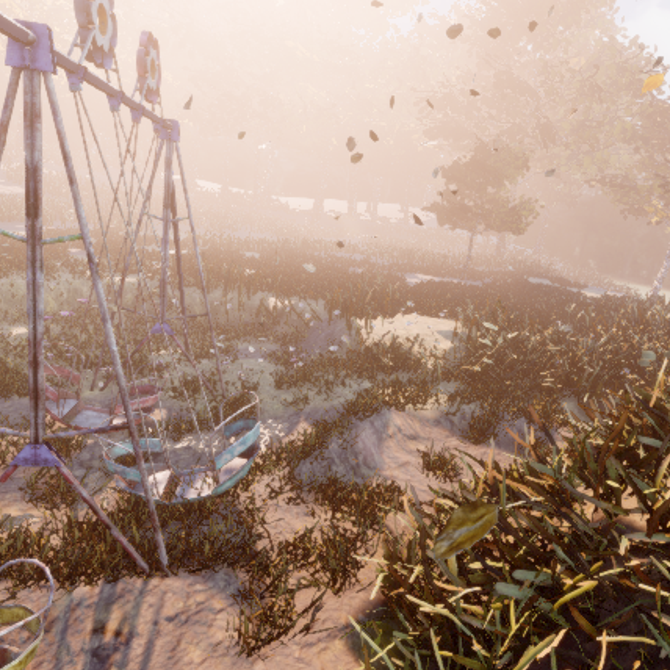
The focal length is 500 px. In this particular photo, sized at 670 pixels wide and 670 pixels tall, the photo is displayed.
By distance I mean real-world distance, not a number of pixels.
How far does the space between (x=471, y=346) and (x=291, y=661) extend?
36.7ft

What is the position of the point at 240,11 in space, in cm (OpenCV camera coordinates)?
(-1009, -3493, 5349)

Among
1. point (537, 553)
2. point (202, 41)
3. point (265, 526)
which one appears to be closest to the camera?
point (537, 553)

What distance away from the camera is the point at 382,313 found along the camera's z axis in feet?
60.8

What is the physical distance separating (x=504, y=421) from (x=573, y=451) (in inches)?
129

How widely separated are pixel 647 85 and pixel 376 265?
21.8m

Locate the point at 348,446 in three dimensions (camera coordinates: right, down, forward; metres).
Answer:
(0.30, 2.27, 10.30)

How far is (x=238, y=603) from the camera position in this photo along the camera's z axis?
620 centimetres

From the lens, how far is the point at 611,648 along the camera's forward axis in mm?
4270

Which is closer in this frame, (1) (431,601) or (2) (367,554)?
(1) (431,601)

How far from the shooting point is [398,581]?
608 cm

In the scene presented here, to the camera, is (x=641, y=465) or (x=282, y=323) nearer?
(x=641, y=465)

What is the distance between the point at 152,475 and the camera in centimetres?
849

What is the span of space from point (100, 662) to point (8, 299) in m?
14.9

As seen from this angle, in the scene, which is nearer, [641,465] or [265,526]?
[641,465]

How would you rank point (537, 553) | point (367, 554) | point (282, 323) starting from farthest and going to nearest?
point (282, 323)
point (367, 554)
point (537, 553)

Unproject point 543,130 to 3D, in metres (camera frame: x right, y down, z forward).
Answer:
(15.90, -15.50, 36.71)

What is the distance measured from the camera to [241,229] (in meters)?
52.1

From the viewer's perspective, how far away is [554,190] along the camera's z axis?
67.1m

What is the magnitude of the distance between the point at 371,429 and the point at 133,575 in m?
5.66

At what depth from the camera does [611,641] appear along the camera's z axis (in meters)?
4.48

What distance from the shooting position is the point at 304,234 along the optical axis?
58229mm

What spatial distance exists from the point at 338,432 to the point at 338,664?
16.6 feet
